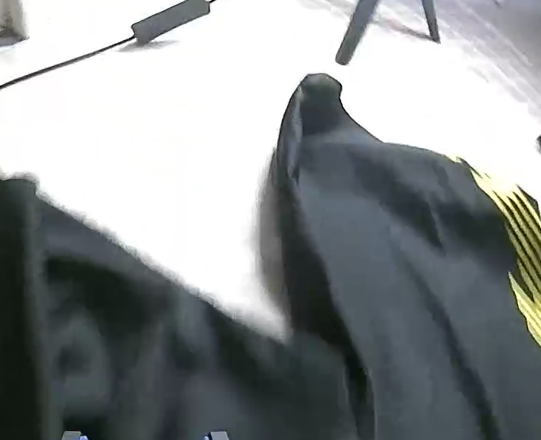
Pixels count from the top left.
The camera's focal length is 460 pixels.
Operator: which one closer to camera, the point at (451, 334) or the point at (142, 145)?
Robot: The point at (451, 334)
Operator: From the camera's point of view, is the point at (430, 409) more than 0.11 m away?
Robot: Yes
Operator: camera to the point at (512, 404) distance pls
(Unit: m)
Robot: 0.220 m
Operator: Depth estimate for the point at (100, 174), please. (Unit: m)
Robot: 0.262 m
